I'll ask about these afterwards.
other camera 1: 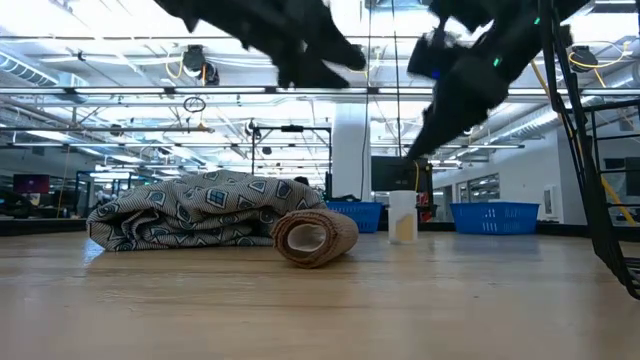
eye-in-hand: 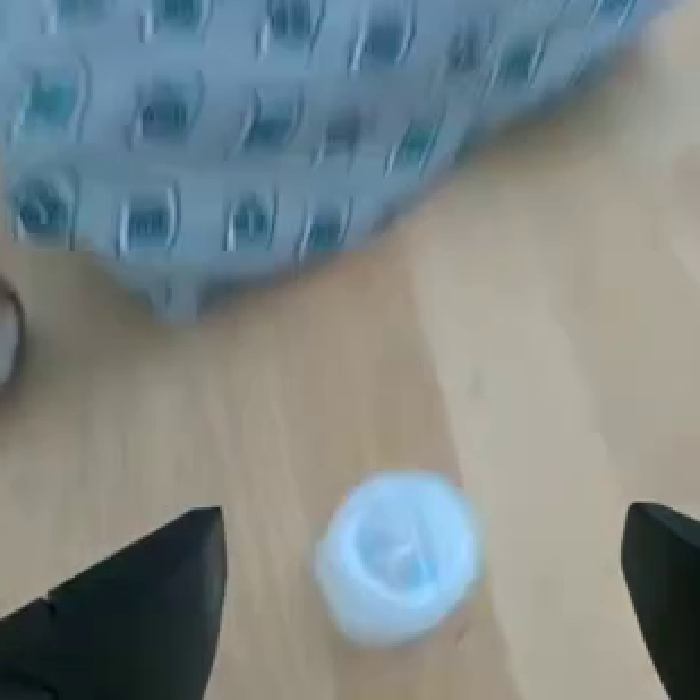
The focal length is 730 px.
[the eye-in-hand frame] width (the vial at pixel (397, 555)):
4.9 centimetres
